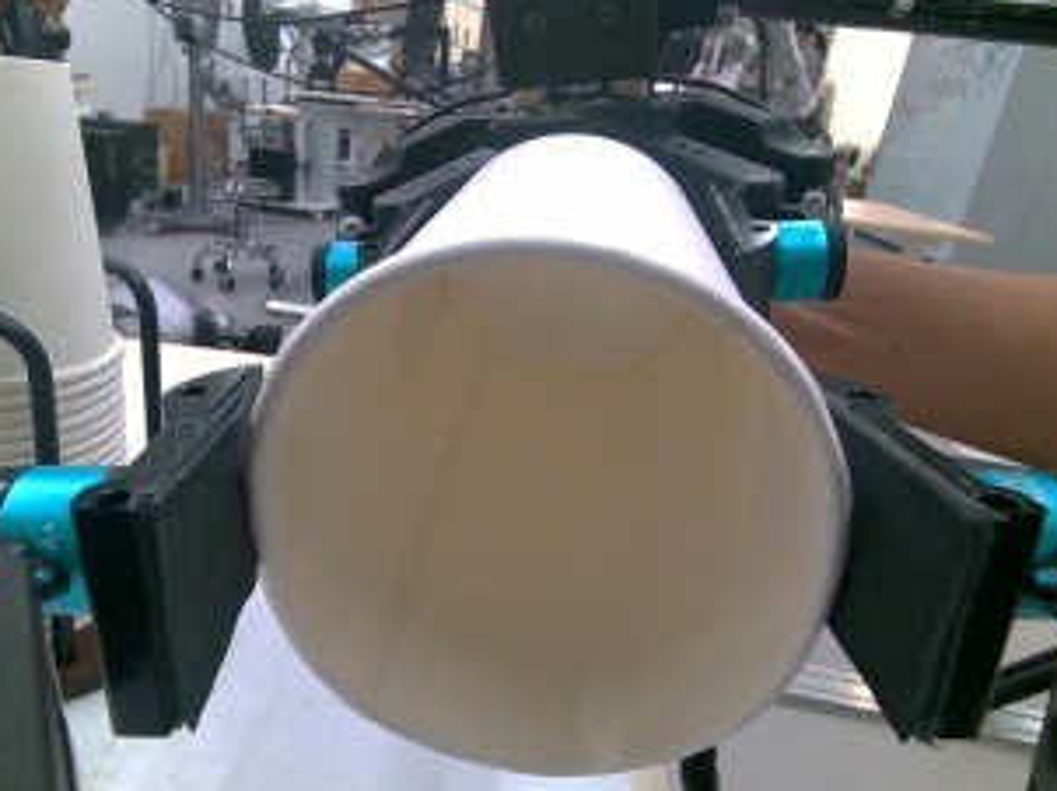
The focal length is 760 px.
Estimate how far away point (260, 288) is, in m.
3.316
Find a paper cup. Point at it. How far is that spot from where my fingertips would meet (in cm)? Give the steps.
Where the fingertips would meet: pixel (513, 459), depth ≈ 11.4 cm
Paper cup: pixel (491, 579), depth ≈ 11.7 cm
Ahead = object depth - fingertip depth = 11.7 - 11.4 = 0.3 cm
Right of the fingertips ≈ -0.3 cm
Down from the fingertips ≈ 1.9 cm
Straight-line distance = sqrt(ahead^2 + right^2 + down^2) = sqrt(0.3^2 + (-0.3)^2 + 1.9^2) = 1.9 cm
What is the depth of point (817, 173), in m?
0.163
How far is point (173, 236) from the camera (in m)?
3.840
